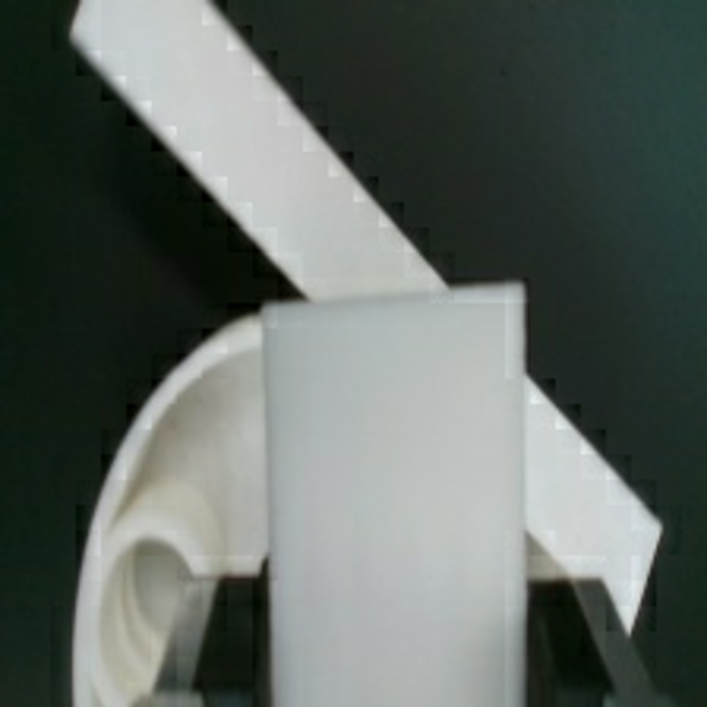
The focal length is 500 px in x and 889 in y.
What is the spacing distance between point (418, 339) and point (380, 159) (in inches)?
2.49

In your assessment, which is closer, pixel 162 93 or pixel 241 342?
pixel 162 93

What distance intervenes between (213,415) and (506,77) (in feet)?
0.359

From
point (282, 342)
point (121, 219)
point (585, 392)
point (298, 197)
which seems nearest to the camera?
point (282, 342)

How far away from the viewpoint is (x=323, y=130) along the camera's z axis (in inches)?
6.03

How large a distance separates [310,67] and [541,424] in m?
0.089

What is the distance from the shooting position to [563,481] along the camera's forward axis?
0.140 metres

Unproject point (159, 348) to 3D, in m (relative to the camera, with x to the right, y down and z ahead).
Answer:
(-0.060, 0.000, 0.151)

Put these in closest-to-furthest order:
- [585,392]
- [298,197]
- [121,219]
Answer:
[298,197], [121,219], [585,392]

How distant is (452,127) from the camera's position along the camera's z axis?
0.159 meters

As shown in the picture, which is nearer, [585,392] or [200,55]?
[200,55]

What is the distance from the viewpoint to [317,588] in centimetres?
10.5

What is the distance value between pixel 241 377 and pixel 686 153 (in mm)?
154

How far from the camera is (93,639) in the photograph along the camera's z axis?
0.138 m

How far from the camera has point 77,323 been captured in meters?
0.147

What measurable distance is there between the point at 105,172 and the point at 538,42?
134 mm

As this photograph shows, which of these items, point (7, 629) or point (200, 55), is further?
point (7, 629)

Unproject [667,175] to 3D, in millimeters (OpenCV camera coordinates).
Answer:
(105, -33, 170)

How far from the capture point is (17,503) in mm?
148

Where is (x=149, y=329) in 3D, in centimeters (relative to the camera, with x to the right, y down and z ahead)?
(-6.3, -0.3, 15.0)

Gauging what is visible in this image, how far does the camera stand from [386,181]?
6.17 inches

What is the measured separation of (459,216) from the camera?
0.527 ft

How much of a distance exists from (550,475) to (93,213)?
13.7 cm
